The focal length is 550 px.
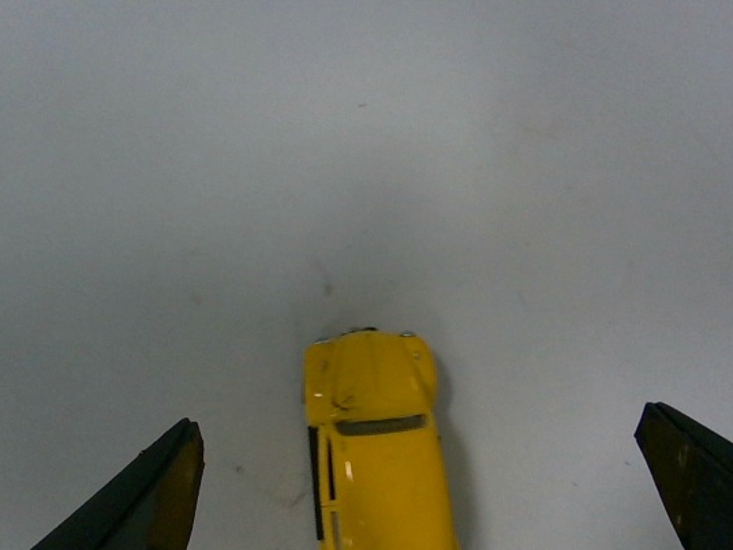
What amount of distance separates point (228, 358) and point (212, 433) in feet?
0.094

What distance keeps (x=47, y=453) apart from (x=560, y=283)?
8.50 inches

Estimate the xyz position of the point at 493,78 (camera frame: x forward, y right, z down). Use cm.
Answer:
(28.5, 6.5, -10.1)

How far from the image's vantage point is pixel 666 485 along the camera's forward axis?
0.092 m

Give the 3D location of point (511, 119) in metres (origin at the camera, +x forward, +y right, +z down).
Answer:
(0.275, 0.072, -0.077)

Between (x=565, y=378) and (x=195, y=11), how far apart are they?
9.71 inches

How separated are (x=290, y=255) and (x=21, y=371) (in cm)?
11.1

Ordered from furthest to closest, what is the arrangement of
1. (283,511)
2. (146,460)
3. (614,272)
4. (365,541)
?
1. (614,272)
2. (283,511)
3. (365,541)
4. (146,460)

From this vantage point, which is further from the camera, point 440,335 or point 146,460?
point 440,335

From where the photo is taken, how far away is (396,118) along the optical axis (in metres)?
0.267

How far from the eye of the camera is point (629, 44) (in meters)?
0.305

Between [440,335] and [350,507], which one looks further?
[440,335]

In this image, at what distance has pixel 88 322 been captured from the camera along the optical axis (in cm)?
20.7

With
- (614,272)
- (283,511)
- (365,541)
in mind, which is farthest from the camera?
(614,272)

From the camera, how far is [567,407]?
0.219m

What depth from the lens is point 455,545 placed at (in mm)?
165

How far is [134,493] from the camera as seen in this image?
7.8 cm

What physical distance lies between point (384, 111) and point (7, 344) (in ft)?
0.628

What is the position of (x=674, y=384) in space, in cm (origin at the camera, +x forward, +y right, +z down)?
(22.8, 13.0, 4.6)

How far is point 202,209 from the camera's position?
231 millimetres

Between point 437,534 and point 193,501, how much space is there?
0.298 ft

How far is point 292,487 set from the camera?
0.194 m

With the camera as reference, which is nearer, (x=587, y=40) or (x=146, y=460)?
(x=146, y=460)
